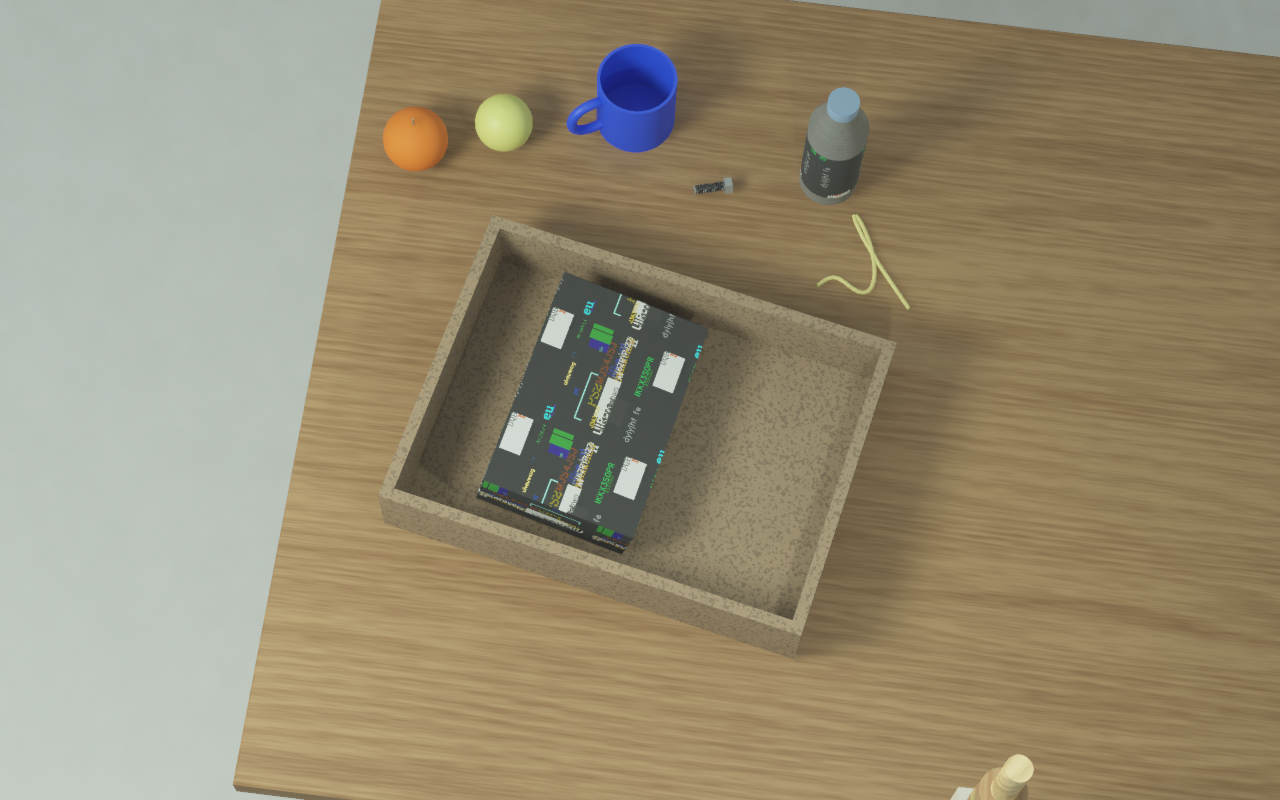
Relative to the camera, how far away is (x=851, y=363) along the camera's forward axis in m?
2.252

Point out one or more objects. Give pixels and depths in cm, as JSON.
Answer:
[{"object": "bolt", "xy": [715, 187], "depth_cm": 233.6}]

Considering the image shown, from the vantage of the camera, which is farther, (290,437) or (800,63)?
(290,437)

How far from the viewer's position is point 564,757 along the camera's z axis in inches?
83.68

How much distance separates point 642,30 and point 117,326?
3.486ft

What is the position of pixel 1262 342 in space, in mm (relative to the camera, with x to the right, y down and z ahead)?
(603, -56, 2297)

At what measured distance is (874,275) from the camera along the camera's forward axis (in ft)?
7.579

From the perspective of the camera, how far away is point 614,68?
234.2 centimetres

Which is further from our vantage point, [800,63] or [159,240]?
[159,240]

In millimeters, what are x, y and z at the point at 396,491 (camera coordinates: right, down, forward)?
(-220, 83, 2139)

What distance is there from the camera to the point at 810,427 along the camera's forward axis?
224.9cm

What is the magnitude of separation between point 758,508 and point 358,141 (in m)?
0.549

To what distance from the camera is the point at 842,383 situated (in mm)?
2267

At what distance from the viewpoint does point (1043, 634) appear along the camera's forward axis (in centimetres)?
217.9

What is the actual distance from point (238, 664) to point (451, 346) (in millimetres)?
944

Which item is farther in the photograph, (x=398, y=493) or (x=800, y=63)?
(x=800, y=63)

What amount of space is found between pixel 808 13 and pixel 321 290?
1.004 m

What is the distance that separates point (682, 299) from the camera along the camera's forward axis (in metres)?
2.249
